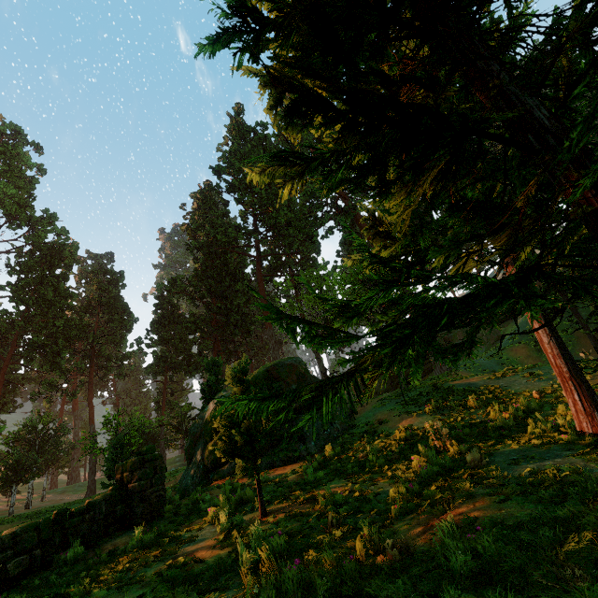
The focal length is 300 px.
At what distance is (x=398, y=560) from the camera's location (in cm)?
302

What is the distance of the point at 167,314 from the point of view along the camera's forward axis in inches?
1671

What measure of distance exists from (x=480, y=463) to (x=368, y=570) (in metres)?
3.90

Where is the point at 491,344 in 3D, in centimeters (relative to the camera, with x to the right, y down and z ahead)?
(2336, 551, 3638)

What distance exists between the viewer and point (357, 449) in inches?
467

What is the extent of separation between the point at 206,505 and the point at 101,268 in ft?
152

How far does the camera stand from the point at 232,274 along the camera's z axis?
36.0 meters

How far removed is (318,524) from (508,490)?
3.23m

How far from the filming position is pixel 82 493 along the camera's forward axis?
3850 centimetres

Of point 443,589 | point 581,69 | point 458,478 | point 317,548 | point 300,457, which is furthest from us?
point 300,457

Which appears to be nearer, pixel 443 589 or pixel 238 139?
pixel 443 589

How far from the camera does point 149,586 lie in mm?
4578

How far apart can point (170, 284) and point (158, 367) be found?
39.2ft

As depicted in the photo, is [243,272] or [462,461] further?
[243,272]

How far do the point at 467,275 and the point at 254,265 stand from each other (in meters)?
41.7

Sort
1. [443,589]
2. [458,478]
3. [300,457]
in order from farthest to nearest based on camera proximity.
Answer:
[300,457] > [458,478] > [443,589]

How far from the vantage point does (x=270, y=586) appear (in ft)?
10.7

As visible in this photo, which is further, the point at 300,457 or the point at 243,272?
the point at 243,272

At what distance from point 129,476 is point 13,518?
1805 cm

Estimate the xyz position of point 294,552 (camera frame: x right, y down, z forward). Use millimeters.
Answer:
(-61, 3709, 4371)

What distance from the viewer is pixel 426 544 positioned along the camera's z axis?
3275 mm

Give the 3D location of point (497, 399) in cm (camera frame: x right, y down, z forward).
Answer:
(793, 401, 1195)

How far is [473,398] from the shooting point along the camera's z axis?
11812 mm
